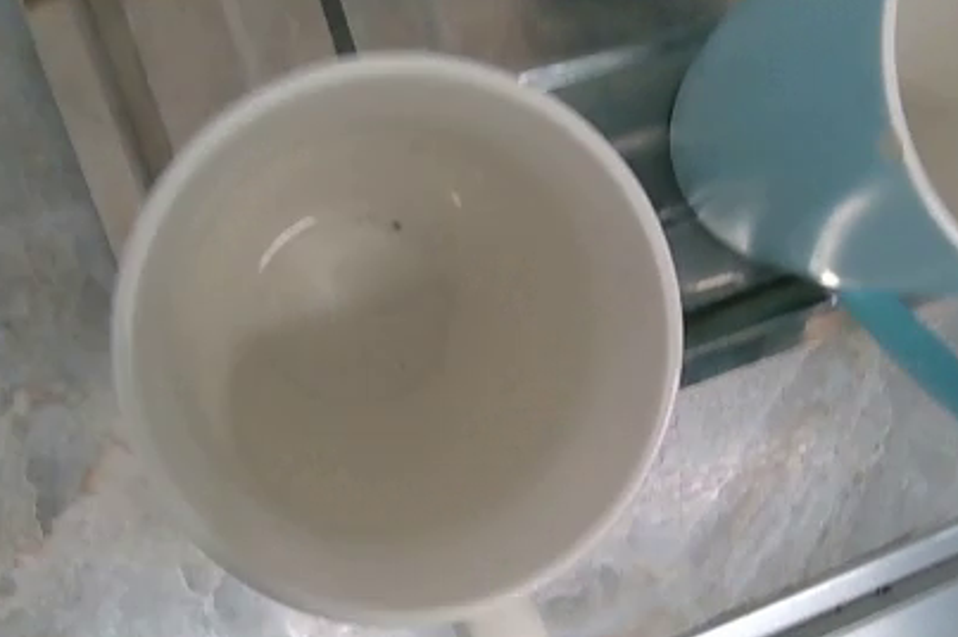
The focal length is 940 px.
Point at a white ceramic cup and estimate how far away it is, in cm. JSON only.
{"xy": [393, 336], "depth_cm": 23.1}
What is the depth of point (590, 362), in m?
0.159
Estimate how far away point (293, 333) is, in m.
0.227
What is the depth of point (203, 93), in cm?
21.5
